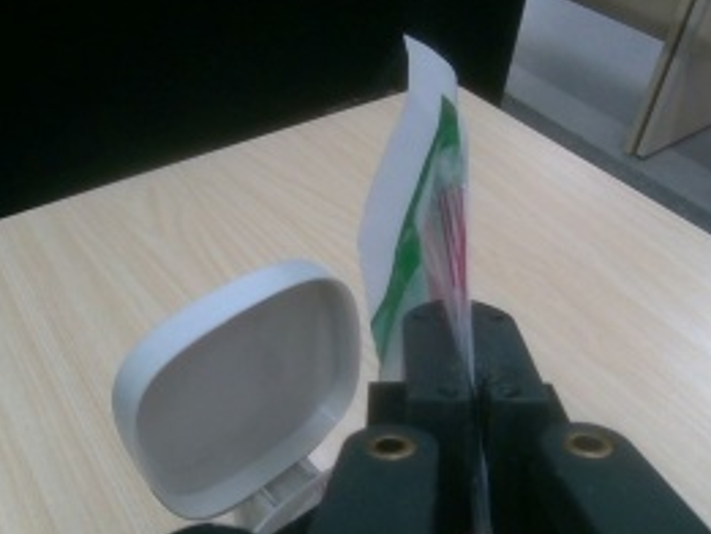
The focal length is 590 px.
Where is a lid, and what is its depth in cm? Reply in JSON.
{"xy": [235, 382], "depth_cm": 16.3}
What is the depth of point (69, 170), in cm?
57.9
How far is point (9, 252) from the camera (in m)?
0.407
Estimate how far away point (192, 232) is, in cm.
43.3
